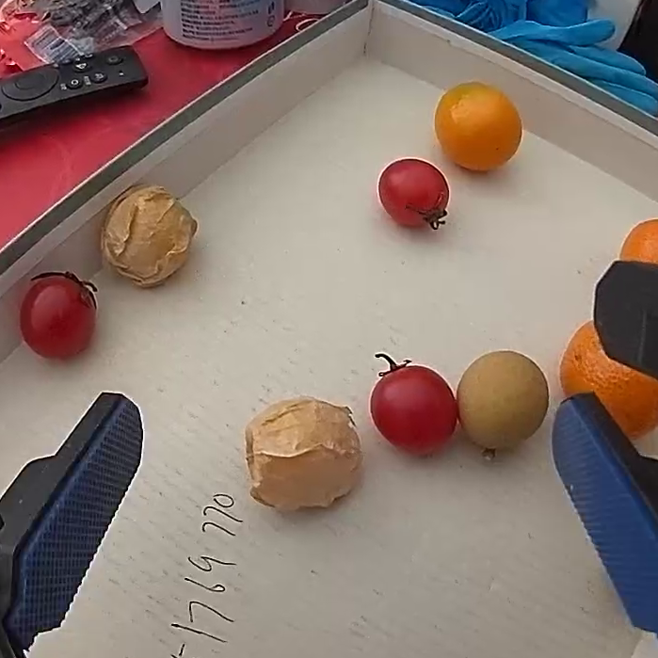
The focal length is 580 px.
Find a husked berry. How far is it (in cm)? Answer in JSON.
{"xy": [304, 453], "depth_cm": 12.6}
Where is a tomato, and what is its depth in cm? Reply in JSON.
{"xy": [412, 409], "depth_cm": 14.1}
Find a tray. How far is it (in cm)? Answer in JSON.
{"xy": [97, 225], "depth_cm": 16.9}
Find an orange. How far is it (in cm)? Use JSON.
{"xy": [615, 380], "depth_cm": 14.0}
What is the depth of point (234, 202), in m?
0.204
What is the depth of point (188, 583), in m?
0.122
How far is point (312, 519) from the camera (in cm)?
13.7
